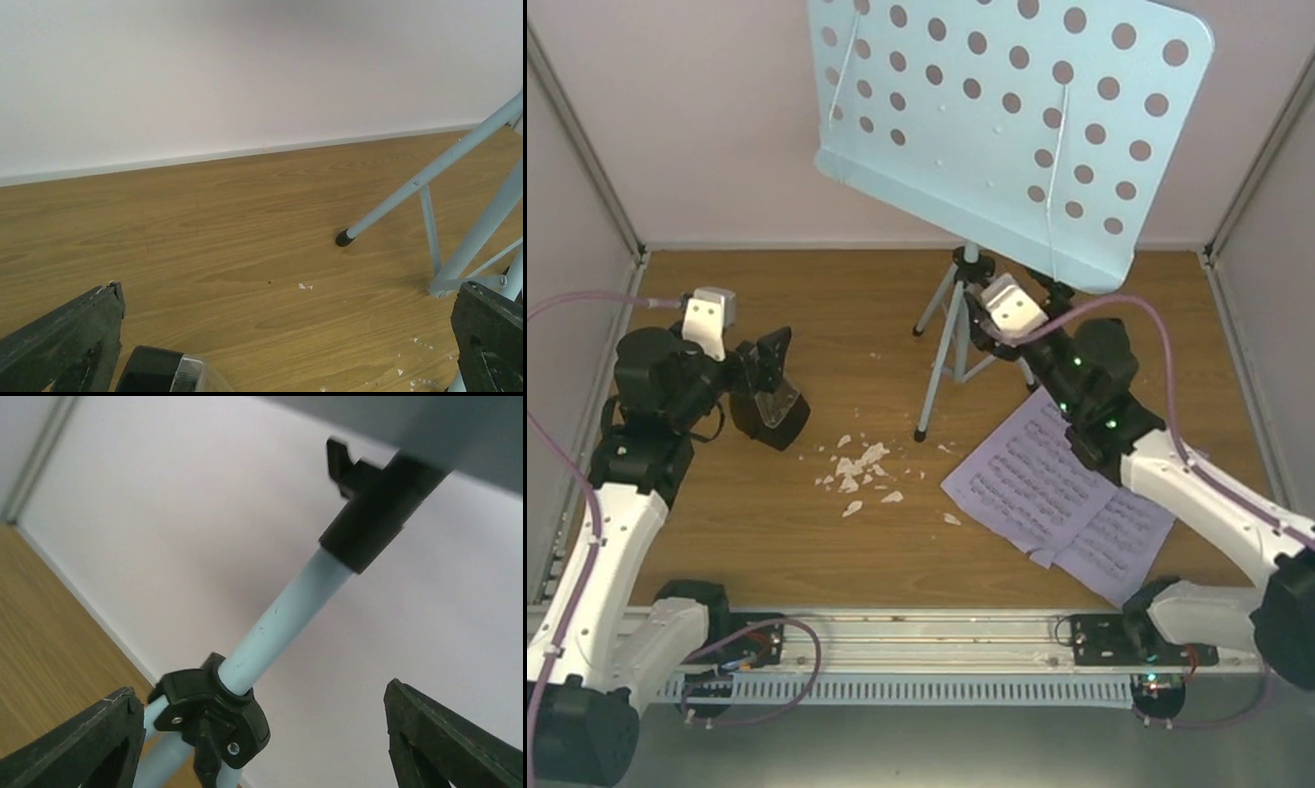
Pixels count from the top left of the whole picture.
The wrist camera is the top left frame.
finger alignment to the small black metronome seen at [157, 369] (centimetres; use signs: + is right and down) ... [-6, 8]
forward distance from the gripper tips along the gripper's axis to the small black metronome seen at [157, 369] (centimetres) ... 4
